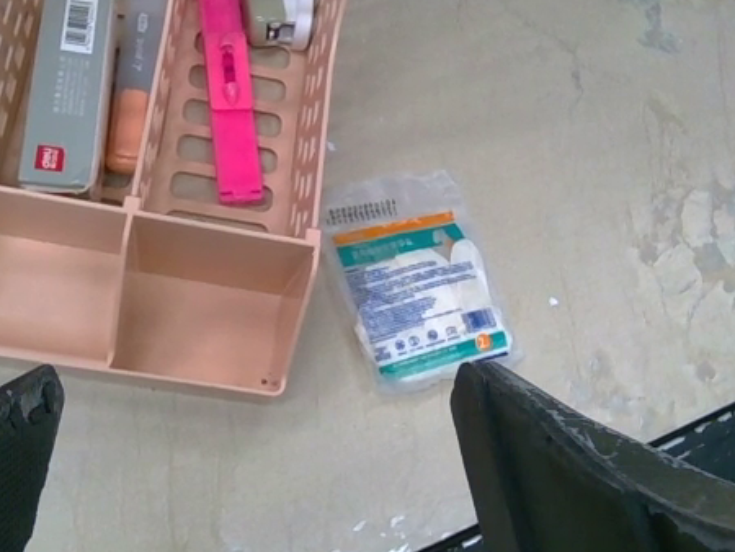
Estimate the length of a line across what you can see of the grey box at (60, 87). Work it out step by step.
True span: about 3.7 cm
Endpoints: (31, 83), (110, 95)
Span in pixels = sqrt((110 - 31)^2 + (95 - 83)^2) = 80 px
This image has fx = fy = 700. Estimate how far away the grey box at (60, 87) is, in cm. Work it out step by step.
Depth = focal length * true span / span in pixels = 700 * 3.7 / 80 = 32.4 cm
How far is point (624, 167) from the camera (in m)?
0.467
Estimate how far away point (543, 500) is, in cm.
11.3
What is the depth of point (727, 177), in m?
0.482
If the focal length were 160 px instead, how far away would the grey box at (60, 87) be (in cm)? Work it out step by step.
Depth = focal length * true span / span in pixels = 160 * 3.7 / 80 = 7.4 cm
